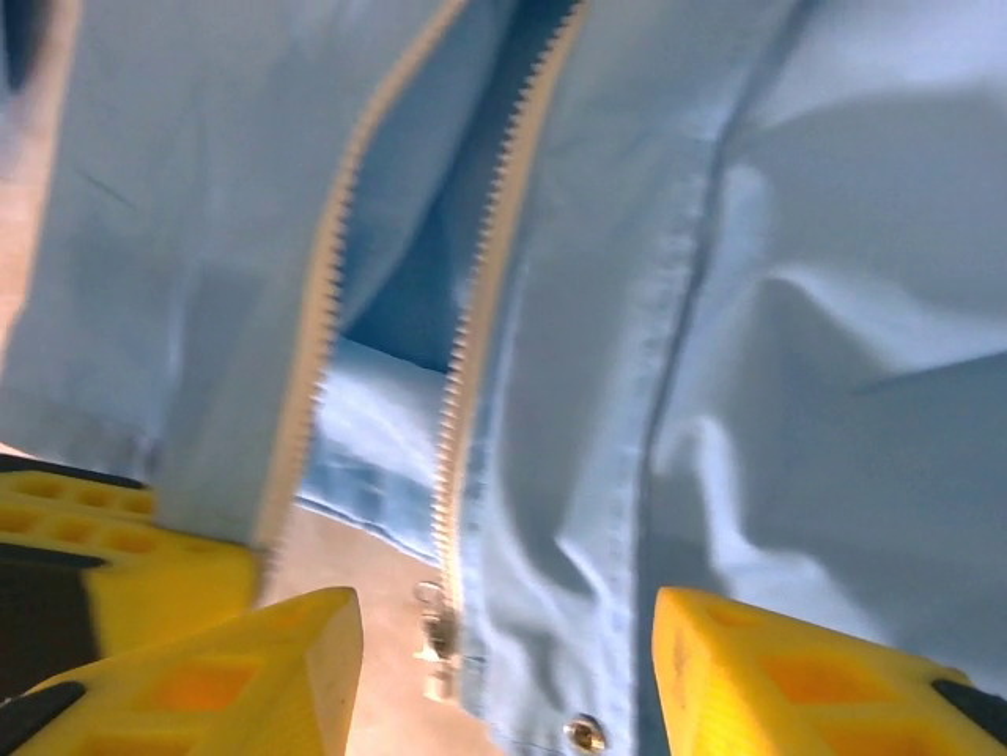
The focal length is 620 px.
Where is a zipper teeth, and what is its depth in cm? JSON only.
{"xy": [302, 418], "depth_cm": 15.4}
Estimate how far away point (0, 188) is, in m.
0.362
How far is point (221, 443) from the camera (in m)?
0.154
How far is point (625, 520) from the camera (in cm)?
15.6
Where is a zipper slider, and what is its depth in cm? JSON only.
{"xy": [438, 621], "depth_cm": 20.3}
